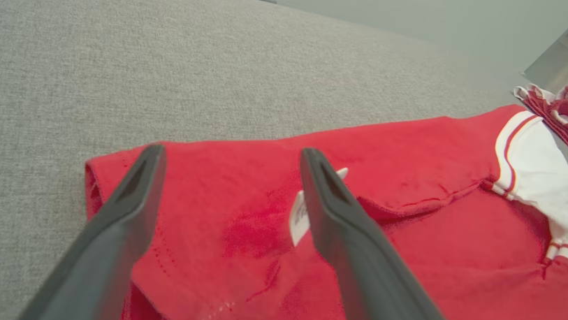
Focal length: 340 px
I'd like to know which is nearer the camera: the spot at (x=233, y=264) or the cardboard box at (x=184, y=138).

Not in the image

Tell me the distance between the camera and the spot at (x=110, y=93). Report lengths in mm.

185 millimeters

Can you see the garment?

Yep

Is the spot at (x=425, y=112) more than 180 millimeters from where the picture was taken?

Yep

